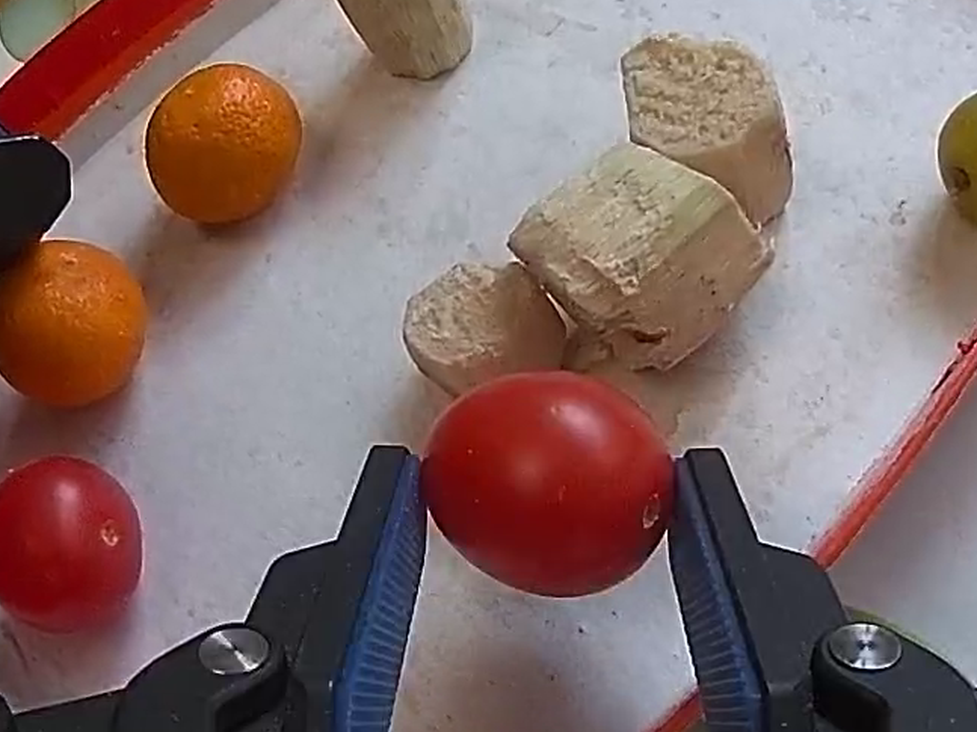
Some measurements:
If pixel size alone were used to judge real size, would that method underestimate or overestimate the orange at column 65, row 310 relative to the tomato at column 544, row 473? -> underestimate
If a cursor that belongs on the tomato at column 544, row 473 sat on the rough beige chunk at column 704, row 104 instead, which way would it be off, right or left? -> right
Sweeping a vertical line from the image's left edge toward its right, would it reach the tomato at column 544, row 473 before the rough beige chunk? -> yes
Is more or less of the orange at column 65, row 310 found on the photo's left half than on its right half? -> more
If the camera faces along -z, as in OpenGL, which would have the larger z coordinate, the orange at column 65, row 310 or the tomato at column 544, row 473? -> the tomato
